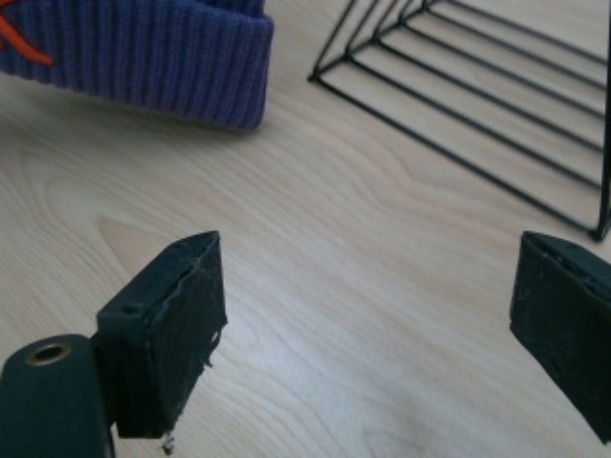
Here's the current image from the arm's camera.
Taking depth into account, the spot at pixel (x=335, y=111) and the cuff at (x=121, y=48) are 11.8 cm apart.
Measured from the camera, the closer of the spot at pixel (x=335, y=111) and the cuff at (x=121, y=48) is the cuff at (x=121, y=48).
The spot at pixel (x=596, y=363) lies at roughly 6.9 cm from the camera.
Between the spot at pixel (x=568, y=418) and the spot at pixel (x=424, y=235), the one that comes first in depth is the spot at pixel (x=568, y=418).
